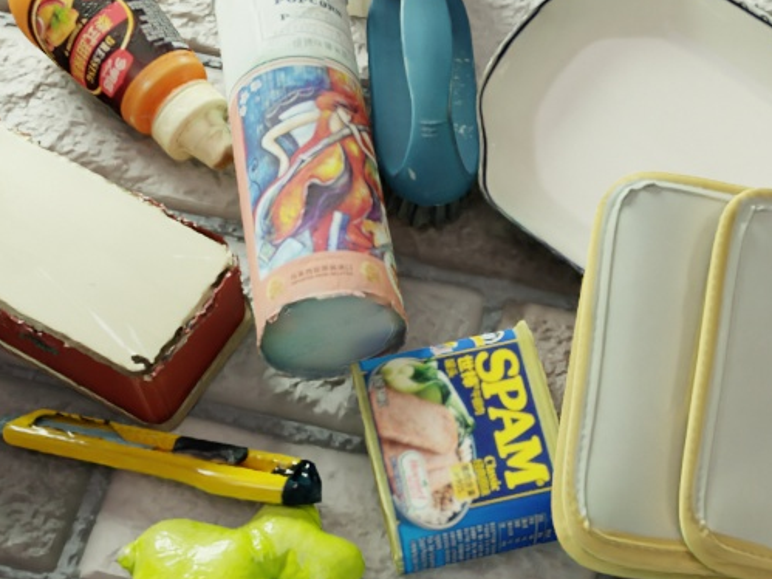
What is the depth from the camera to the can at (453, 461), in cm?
64.2
